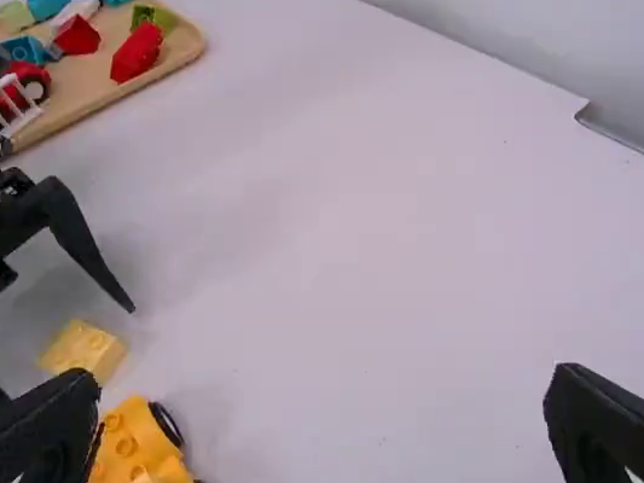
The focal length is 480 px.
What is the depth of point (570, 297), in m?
0.28
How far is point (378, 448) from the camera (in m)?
0.24
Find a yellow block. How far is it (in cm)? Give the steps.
Position in the image: (82, 345)
Edges: (55, 340), (114, 370)
Size in pixels = sqrt((114 - 55)^2 + (370 - 340)^2) = 66 px
Physical size: about 3.9 cm
Depth = focal length * physical size / size in pixels = 480 * 3.9 / 66 = 28.4 cm
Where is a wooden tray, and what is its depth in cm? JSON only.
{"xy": [82, 86], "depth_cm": 47.5}
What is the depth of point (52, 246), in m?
0.35
